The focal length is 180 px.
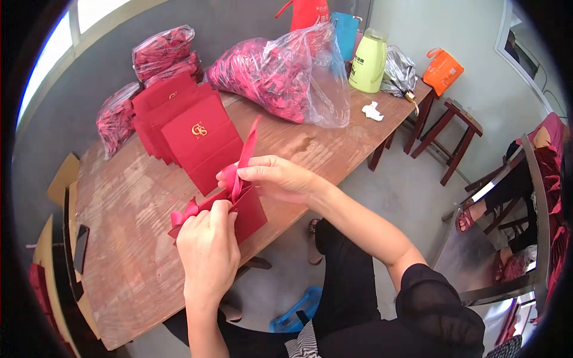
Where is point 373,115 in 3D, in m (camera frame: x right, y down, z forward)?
(0.254, -0.213, 0.530)

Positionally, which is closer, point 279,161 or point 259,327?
point 279,161

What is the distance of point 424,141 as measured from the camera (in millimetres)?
1043

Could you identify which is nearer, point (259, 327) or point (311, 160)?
point (311, 160)

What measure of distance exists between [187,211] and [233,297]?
671 millimetres

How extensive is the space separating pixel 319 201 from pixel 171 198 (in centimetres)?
34.6

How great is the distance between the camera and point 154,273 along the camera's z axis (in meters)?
0.268

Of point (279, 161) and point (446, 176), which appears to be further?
point (446, 176)

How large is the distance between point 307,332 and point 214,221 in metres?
0.318

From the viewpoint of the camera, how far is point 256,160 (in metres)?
0.262

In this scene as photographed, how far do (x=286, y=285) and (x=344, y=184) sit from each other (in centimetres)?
70.9

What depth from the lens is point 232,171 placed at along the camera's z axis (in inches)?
9.05

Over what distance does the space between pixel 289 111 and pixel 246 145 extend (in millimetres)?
266

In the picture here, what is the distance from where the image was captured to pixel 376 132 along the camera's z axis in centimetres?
50.4

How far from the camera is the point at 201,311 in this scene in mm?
155

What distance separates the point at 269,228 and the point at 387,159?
104.3 centimetres

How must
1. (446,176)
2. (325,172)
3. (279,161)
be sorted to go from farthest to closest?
(446,176) → (325,172) → (279,161)

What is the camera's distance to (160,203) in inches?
14.19

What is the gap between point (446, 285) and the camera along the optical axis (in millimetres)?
163

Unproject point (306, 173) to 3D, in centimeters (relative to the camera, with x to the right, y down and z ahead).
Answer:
(1.6, -1.1, 24.9)

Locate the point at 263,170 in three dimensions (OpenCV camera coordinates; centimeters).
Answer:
(-4.0, -1.4, 23.3)

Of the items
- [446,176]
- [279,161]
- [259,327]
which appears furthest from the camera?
[446,176]

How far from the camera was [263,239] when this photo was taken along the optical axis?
1.090 ft
